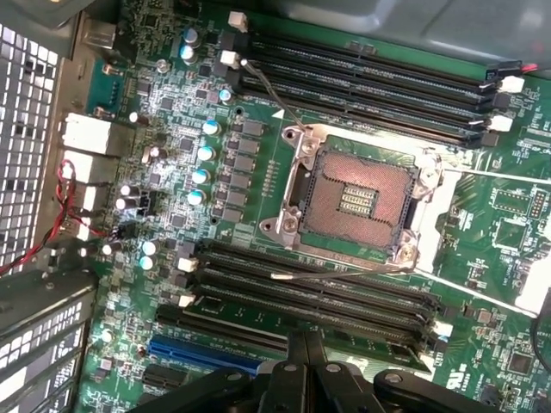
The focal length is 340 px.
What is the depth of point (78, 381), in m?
0.22
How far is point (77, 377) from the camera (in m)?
0.22
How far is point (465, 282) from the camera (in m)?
0.20
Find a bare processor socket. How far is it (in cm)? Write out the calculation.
Pixel: (353, 198)
Edges: (287, 178), (440, 215)
Span in pixels = √((440 - 287)² + (215 - 178)²) = 157 px
Actual span ≈ 8.8 cm
Depth = focal length · actual span / span in pixels = 340 · 8.8 / 157 = 19.1 cm
